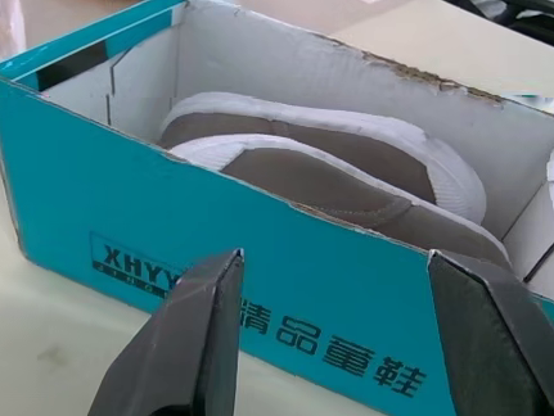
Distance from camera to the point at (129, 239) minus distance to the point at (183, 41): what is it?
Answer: -9.1 centimeters
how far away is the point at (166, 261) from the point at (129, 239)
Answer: 1.6 centimeters
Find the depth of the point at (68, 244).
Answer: 20.9 centimeters
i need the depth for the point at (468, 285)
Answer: 8.1 centimeters
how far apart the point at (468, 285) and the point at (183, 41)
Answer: 24.0 centimeters
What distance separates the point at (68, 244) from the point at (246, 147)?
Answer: 8.3 centimeters
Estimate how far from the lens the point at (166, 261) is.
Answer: 19.0 centimeters
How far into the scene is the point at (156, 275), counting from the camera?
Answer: 19.8 centimeters
